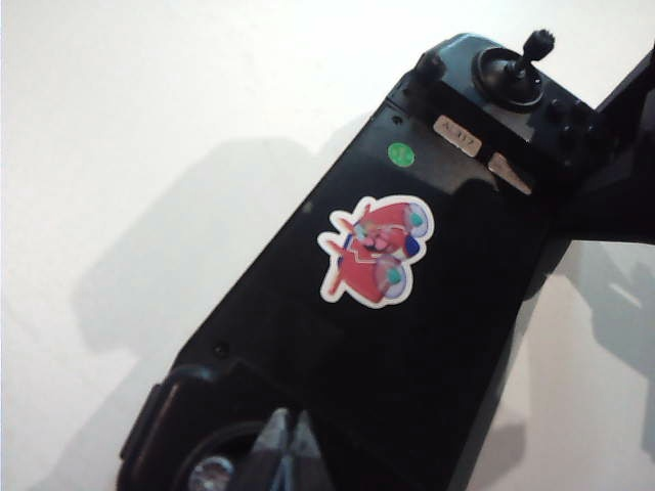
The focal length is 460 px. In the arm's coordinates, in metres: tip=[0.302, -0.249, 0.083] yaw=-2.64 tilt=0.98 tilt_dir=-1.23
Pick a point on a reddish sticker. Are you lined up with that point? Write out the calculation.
Reddish sticker: at (374, 249)
Where the gripper would land if lowered straight down: (259, 446)
Gap right in the image ≈ 0.030 m
Gap up in the image ≈ 0.060 m
Image right, in the arm's axes = (cos(yaw), sin(yaw)) = (cos(-2.64), sin(-2.64)) = (-0.877, -0.481)
Image up, in the arm's axes = (-sin(yaw), cos(yaw)) = (0.481, -0.877)
Move = gap right × image right + gap up × image up = 0.030 × (-0.877, -0.481) + 0.060 × (0.481, -0.877) = (0.003, -0.067) m
Goal = tip + move = (0.302, -0.249) + (0.003, -0.067) = (0.305, -0.316) m
Length of the move = √(0.003² + (-0.067)²) = 0.067 m
Lined up (within 0.02 m)? 0.067 ≥ 0.02, so no
